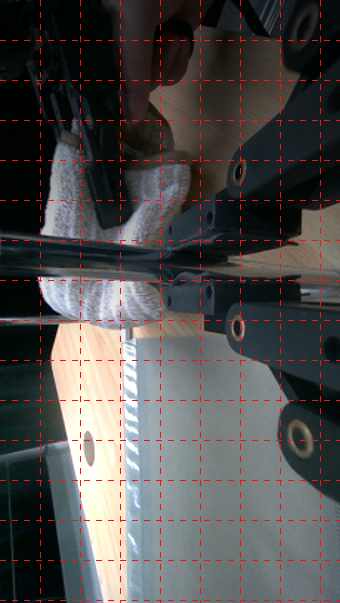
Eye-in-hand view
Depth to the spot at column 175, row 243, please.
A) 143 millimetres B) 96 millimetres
B
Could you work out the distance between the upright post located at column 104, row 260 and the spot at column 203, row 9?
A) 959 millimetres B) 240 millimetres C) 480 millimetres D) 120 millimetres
B
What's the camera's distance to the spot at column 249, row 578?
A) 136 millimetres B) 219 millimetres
B
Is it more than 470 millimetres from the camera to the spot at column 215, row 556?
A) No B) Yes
A
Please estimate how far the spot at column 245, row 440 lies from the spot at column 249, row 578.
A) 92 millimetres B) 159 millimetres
A
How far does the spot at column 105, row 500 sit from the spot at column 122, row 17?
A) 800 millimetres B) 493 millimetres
B
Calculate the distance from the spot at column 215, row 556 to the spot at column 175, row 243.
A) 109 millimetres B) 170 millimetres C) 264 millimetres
C
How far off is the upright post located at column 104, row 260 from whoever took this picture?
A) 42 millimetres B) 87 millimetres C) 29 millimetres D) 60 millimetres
B
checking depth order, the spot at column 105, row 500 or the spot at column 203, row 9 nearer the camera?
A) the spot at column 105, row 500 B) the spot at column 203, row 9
B
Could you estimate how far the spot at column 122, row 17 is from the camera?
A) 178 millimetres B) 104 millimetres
A
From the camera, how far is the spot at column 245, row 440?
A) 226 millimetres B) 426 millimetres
A
